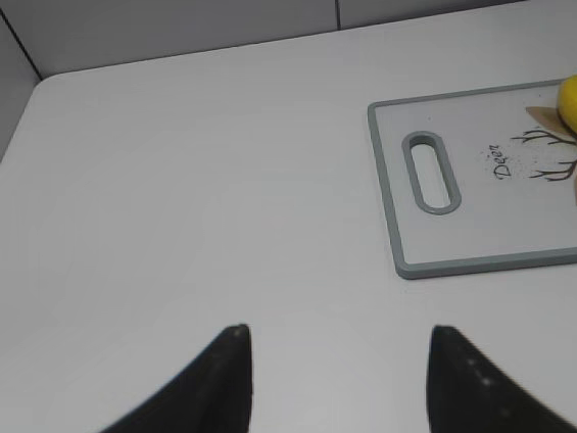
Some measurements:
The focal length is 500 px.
1. Estimate the distance from the fingertips to the board near <393, 195>.
1: 0.648 meters 2: 0.340 meters 3: 0.094 meters 4: 0.179 meters
2: 0.340 meters
